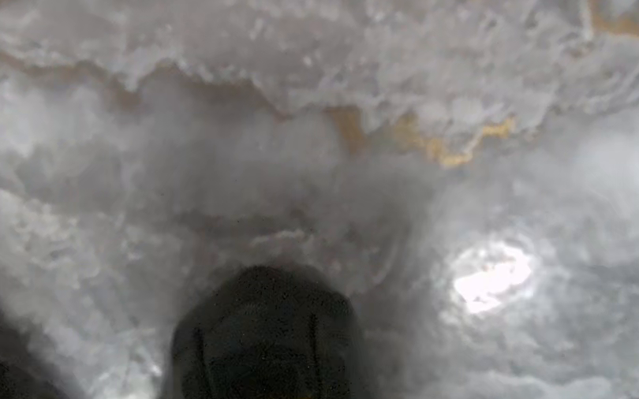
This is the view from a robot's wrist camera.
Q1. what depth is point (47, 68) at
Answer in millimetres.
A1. 66 mm

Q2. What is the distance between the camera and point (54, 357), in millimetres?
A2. 76 mm

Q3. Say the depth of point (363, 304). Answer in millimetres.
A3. 75 mm

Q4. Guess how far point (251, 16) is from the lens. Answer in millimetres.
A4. 65 mm

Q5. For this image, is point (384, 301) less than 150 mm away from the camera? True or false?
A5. true

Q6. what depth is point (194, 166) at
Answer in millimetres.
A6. 70 mm

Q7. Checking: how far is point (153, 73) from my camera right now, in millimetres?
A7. 66 mm

